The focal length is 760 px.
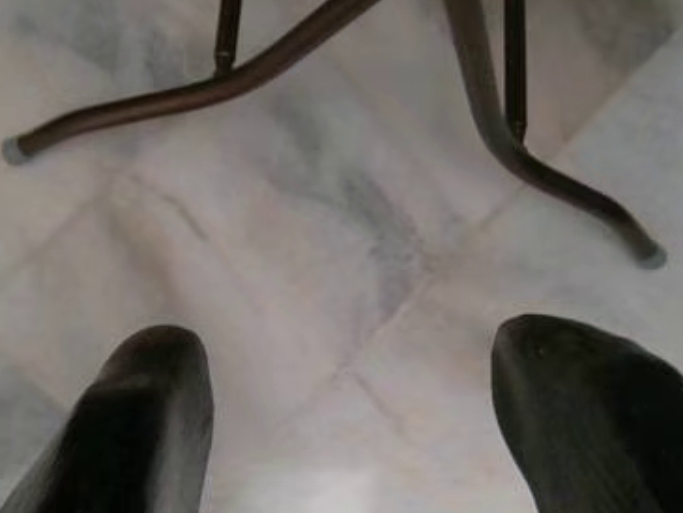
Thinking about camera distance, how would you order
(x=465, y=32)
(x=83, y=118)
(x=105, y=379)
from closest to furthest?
(x=105, y=379) → (x=465, y=32) → (x=83, y=118)

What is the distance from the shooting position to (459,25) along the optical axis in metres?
0.480

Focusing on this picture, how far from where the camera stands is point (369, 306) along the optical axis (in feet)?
2.365

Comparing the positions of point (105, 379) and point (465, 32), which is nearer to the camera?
point (105, 379)

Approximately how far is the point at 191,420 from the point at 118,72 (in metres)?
0.728

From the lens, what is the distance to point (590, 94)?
853mm

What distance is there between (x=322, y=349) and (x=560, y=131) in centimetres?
35.2

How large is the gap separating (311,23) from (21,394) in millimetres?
403

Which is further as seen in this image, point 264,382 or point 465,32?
point 264,382

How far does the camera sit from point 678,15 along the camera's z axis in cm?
92.2

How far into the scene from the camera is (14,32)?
75.5 centimetres

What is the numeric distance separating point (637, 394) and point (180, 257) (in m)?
0.654

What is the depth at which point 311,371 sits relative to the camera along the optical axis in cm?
69.2

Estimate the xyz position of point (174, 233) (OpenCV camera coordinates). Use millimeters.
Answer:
(-159, -21, 710)

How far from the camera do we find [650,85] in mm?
877

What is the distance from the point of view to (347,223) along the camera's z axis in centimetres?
74.2

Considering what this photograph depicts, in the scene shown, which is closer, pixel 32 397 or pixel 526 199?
pixel 32 397

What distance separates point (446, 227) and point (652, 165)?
0.248 metres

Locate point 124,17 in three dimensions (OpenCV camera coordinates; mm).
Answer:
(-226, -247, 777)

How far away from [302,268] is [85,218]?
0.212 metres

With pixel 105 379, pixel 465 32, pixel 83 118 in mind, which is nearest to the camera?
pixel 105 379

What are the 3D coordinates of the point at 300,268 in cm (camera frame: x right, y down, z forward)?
(-4.0, 1.3, 72.0)

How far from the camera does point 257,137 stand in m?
0.754
